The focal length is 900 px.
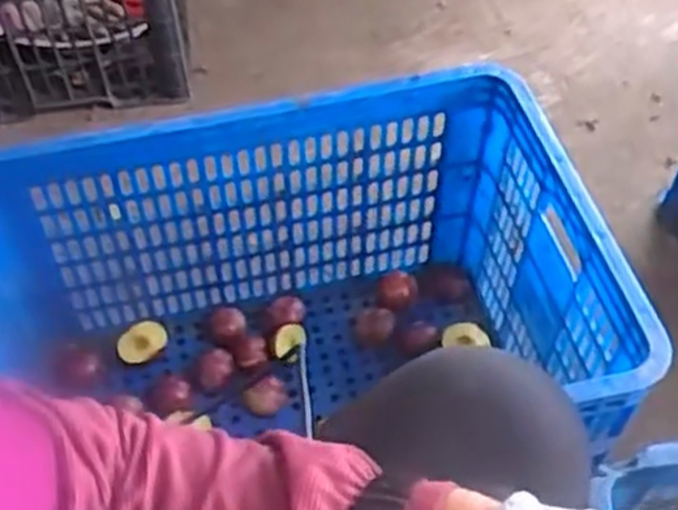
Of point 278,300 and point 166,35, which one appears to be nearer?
point 278,300

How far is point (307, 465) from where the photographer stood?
369mm

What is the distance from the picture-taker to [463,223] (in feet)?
3.327

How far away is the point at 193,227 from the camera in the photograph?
0.924 m

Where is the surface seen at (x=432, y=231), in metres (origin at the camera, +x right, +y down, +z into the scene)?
(0.108, -0.027, 1.055)

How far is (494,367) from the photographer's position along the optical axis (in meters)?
0.538

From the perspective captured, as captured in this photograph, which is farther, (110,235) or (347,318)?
(347,318)

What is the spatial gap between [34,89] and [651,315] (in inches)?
33.85

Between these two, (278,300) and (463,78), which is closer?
(463,78)

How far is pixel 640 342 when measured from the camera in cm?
71.0

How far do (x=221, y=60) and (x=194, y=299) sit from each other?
511 millimetres

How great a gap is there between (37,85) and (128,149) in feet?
1.509

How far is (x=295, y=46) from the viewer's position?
55.40 inches

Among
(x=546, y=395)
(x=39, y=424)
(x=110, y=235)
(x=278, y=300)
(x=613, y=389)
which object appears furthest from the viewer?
(x=278, y=300)

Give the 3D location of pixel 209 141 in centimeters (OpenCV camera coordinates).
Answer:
(-11.9, -10.4, 82.9)

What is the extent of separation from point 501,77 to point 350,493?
585mm

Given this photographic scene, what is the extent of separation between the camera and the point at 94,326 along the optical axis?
39.77 inches

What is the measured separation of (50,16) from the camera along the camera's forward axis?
118.1cm

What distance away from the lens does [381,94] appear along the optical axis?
86.0 centimetres

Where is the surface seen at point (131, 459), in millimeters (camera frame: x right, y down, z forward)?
(-89, 87, 381)

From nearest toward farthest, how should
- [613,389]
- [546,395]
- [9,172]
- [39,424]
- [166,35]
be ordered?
1. [39,424]
2. [546,395]
3. [613,389]
4. [9,172]
5. [166,35]

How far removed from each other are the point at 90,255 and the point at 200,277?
0.422 feet

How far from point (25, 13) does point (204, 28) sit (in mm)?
347
